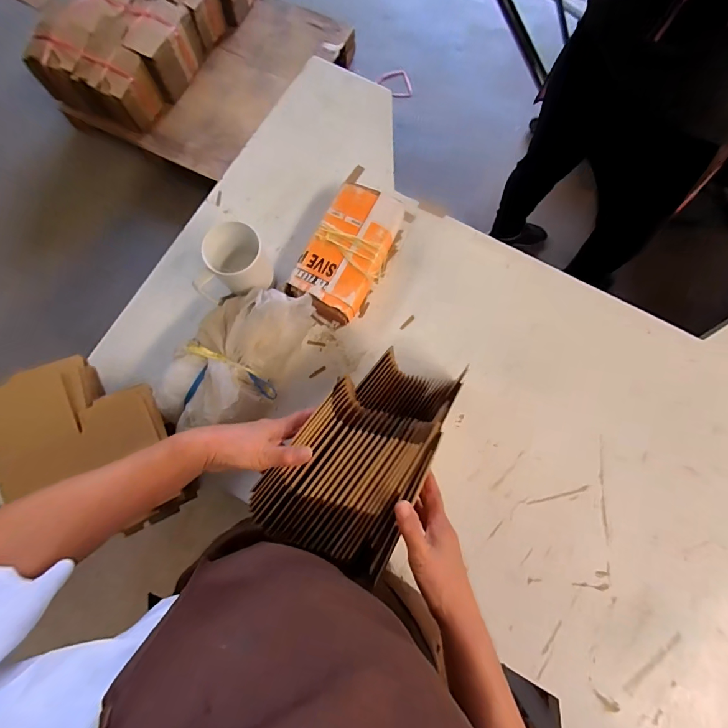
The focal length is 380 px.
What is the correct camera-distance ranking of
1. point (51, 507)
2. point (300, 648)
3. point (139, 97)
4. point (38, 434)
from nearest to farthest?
point (300, 648)
point (51, 507)
point (38, 434)
point (139, 97)

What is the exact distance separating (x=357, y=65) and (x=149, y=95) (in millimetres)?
930

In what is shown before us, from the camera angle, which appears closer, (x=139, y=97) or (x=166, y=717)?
(x=166, y=717)

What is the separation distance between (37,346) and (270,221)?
1726mm

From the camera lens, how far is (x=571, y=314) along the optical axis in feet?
2.10

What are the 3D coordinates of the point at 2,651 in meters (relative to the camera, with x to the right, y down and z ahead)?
(-0.214, 0.170, 0.223)

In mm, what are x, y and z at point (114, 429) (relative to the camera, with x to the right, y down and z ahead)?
(-364, 95, 552)

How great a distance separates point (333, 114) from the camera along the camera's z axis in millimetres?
733

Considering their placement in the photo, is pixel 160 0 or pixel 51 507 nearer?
pixel 51 507

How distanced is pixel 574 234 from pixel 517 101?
0.65 m

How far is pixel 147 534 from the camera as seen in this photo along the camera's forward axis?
121.3cm

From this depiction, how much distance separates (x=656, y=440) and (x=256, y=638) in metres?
0.68

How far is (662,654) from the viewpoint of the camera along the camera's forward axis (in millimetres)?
553

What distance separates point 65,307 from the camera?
1787 millimetres

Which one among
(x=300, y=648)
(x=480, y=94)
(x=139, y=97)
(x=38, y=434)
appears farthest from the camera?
(x=480, y=94)

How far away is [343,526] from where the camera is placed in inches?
15.84

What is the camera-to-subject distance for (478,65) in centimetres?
163.2

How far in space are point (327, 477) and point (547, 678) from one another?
18.44 inches

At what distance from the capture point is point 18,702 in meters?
0.18

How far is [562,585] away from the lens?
1.856ft

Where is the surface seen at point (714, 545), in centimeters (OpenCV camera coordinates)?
(55.4, 28.7, 59.8)

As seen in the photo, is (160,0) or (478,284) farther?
(160,0)

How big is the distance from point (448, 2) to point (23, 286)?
2280 millimetres
